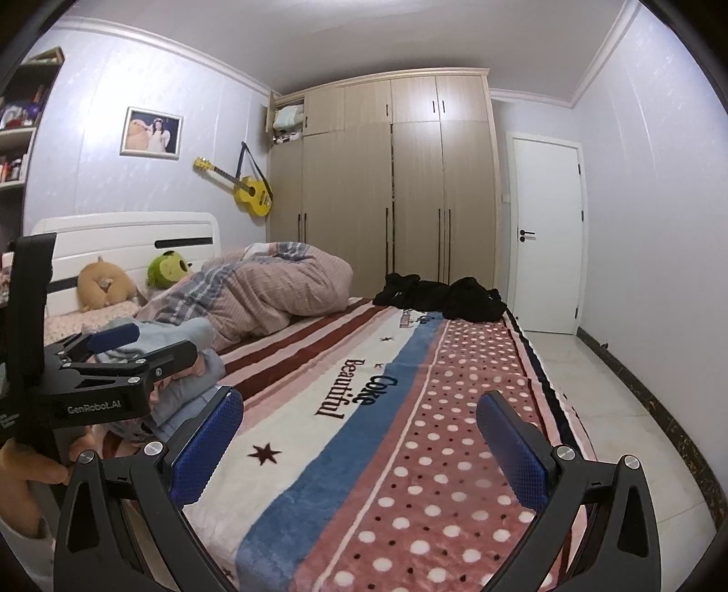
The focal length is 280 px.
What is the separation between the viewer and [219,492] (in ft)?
0.979

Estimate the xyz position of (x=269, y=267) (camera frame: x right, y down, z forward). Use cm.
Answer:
(-34.3, -16.7, 104.8)

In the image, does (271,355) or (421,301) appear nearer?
(271,355)

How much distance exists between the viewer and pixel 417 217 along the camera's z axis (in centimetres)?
216.7

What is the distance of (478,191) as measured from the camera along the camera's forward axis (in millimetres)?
1949

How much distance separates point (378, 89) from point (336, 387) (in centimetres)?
259.3

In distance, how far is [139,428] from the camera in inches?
12.83

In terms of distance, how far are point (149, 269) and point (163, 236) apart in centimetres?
33.7

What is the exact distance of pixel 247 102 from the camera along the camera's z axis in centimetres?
205.7

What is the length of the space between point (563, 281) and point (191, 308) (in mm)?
3073

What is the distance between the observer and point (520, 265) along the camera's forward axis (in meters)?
2.463

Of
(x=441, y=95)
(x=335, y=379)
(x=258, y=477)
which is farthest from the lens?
(x=441, y=95)

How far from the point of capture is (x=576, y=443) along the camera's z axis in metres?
0.338

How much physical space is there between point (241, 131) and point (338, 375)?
256.4 centimetres

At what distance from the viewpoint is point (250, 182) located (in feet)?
7.485

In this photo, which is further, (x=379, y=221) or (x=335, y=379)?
(x=379, y=221)

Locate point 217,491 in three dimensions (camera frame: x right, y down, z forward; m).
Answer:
(-0.197, 0.256, 0.300)

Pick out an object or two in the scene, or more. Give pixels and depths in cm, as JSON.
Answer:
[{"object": "bed", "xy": [277, 395], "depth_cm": 58.0}, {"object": "blanket", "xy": [446, 410], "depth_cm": 50.3}, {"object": "yellow guitar", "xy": [248, 191], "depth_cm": 230.2}]
